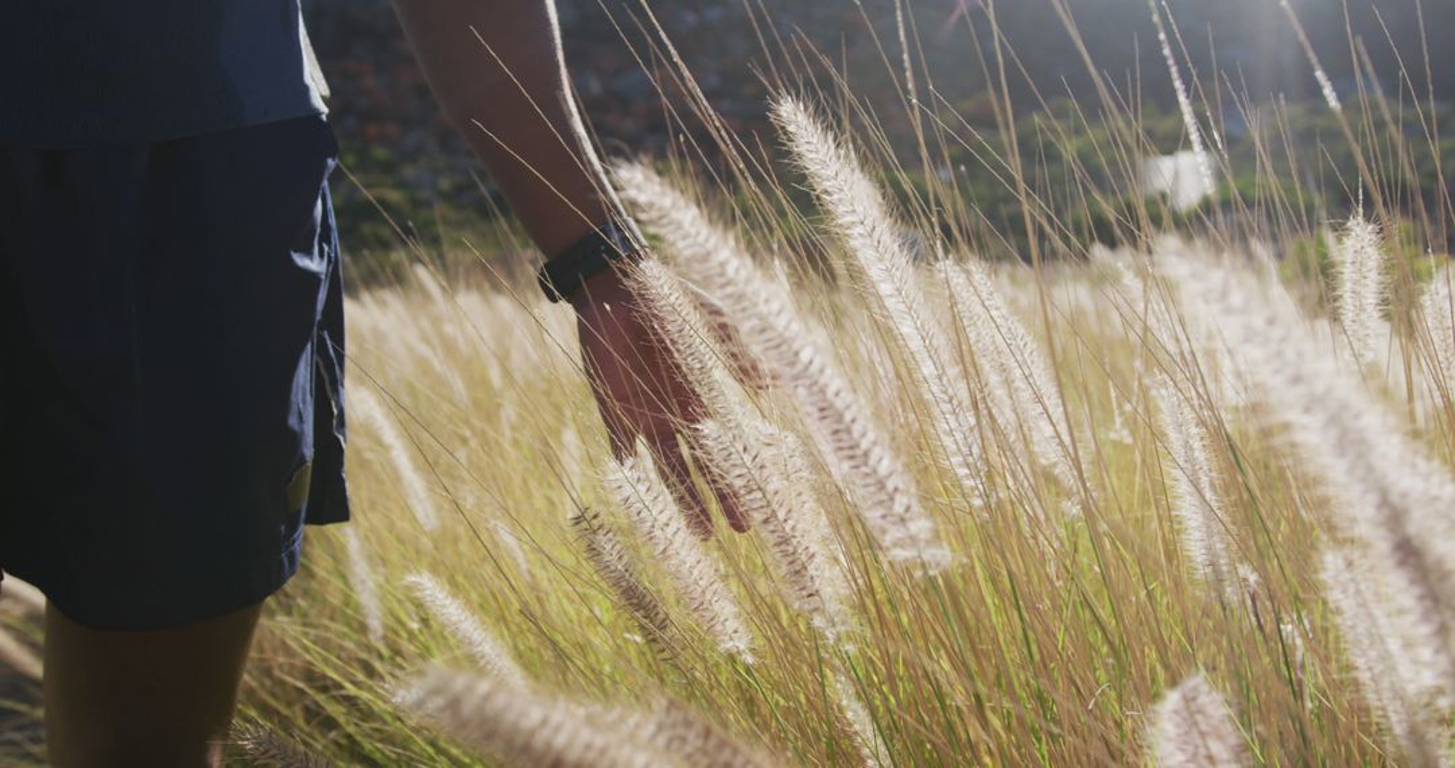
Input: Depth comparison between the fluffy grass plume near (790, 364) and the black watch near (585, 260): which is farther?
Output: The black watch is farther.
